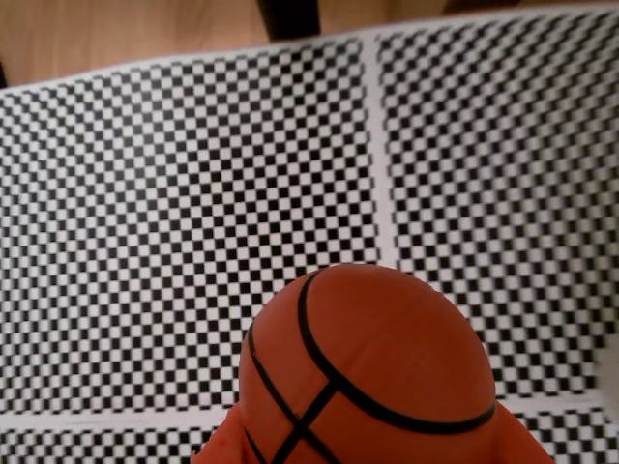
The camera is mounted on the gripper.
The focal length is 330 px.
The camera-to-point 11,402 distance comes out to 19.5 centimetres.
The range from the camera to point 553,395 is 17.0 centimetres.
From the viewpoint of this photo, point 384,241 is 18.4 centimetres away.
